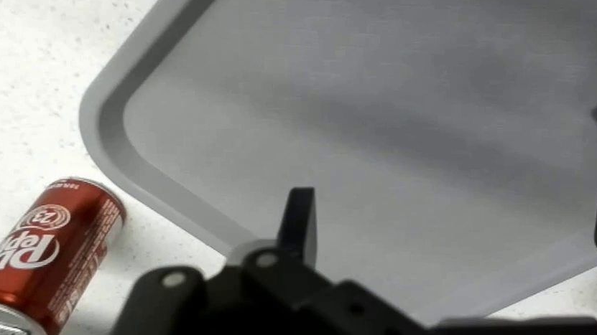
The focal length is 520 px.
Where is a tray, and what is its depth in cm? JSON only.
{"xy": [380, 53], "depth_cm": 28.2}
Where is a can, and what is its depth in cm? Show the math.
Pixel: (13, 308)
Edges: (3, 239), (78, 299)
Span in the image = √((78 − 3)² + (299 − 239)²) = 96 px
True span ≈ 5.7 cm
Distance = focal length × true span ÷ span in the image = 520 × 5.7 ÷ 96 = 30.9 cm
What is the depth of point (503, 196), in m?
0.336
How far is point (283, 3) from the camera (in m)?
0.270
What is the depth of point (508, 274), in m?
0.374
